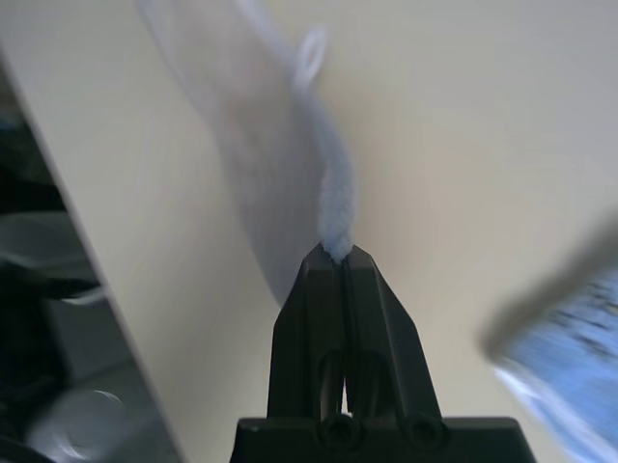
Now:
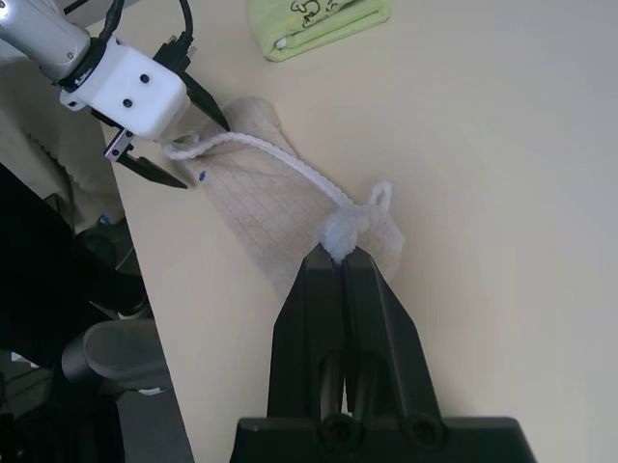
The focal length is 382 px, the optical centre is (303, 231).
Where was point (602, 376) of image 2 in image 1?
[469, 227]
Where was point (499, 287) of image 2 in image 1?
[399, 159]
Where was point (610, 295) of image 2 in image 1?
[485, 164]
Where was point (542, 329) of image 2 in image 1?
[430, 193]
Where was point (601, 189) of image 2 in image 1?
[491, 72]
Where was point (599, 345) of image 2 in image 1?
[471, 204]
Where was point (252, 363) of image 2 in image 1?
[174, 233]
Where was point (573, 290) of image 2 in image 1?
[457, 160]
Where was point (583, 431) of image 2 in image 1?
[450, 269]
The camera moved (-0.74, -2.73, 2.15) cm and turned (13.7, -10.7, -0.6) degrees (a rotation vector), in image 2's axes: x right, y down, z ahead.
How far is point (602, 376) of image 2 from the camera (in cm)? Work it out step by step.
Match in image 1: (469, 227)
Lens distortion: small
Corrected for the turn = (469, 227) rotated by (-13.7, 10.7, 0.6) degrees = (569, 327)
Shift in y = 327 - 376 = -49 px
Pixels from centre = 327 - 231 = 96 px
Depth = (focal length · move down - pixels from centre · move ahead) / shift = (382 · (-2.73) - 96 · 2.15) / (-49) = (-1042.86 - 206.4) / (-49) = -1249.26 / (-49) = 25.5 cm
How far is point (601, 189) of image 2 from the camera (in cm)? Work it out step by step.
Match in image 1: (491, 72)
Lens distortion: small
Corrected for the turn = (491, 72) rotated by (-13.7, 10.7, 0.6) degrees = (573, 162)
Shift in x = 573 - 601 = -28 px
Pixels from centre = 573 - 303 = 270 px
Depth = (focal length · move right - pixels from centre · move ahead) / shift = (382 · (-0.74) - 270 · 2.15) / (-28) = (-282.68 - 580.5) / (-28) = -863.18 / (-28) = 30.8 cm
